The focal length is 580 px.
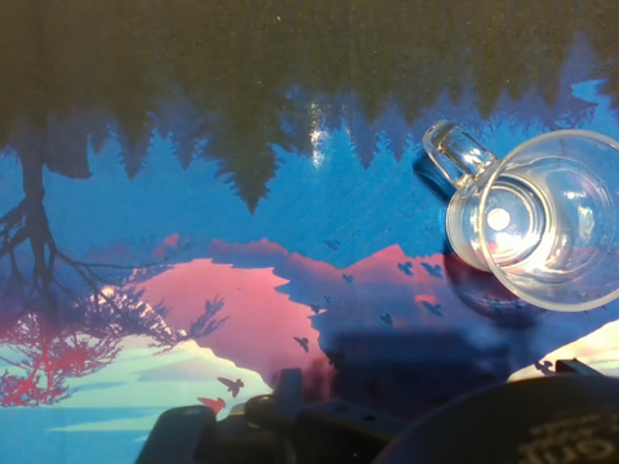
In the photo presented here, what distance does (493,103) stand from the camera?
416 mm

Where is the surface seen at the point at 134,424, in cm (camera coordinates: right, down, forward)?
(-12.6, 13.9, 42.6)

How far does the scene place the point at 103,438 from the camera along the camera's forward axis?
427mm

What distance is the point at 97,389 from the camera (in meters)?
0.428

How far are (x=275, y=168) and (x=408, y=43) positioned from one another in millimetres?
131

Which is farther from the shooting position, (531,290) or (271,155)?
(271,155)

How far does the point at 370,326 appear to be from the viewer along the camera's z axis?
0.421m

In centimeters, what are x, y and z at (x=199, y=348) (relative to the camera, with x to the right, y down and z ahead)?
(-8.0, 8.5, 42.5)

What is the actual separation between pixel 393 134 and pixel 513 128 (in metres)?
0.086

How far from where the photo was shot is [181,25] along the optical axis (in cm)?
42.3

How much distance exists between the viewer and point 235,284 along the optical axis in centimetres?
42.4

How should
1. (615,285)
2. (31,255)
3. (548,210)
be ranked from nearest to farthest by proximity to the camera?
(615,285), (548,210), (31,255)

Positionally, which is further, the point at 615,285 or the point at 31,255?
the point at 31,255

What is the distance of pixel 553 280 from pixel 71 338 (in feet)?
1.094

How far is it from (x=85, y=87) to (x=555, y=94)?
13.25 inches

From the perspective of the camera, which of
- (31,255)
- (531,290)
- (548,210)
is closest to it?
(531,290)

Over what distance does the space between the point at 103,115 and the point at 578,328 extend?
37.5 cm

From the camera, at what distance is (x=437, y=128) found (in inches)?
13.55

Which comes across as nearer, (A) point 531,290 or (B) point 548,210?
(A) point 531,290

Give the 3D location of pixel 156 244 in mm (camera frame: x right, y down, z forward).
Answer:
(-111, 9, 426)

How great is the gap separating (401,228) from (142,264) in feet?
0.622

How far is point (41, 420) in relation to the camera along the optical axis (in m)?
0.428

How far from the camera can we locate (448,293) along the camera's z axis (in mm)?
419
